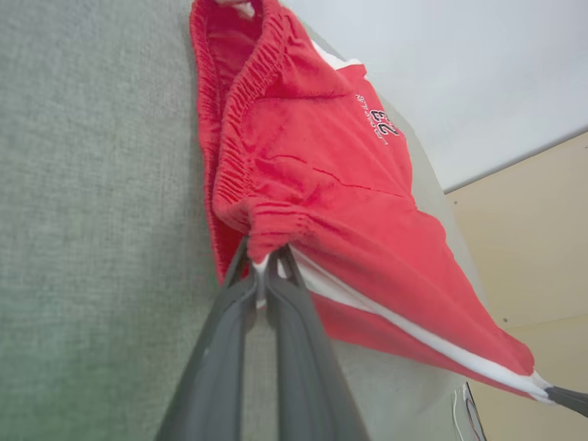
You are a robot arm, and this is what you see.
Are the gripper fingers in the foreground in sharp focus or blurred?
They are blurred.
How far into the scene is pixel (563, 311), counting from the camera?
Around 0.90 m
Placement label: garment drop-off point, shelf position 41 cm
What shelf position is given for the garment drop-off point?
41 cm.
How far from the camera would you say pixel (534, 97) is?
Around 0.88 m
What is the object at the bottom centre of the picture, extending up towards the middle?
It is a dark two-fingered gripper.
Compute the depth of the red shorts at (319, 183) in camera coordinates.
Around 0.18 m
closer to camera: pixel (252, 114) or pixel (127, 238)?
Pixel (127, 238)
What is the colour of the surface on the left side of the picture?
Greyish green.
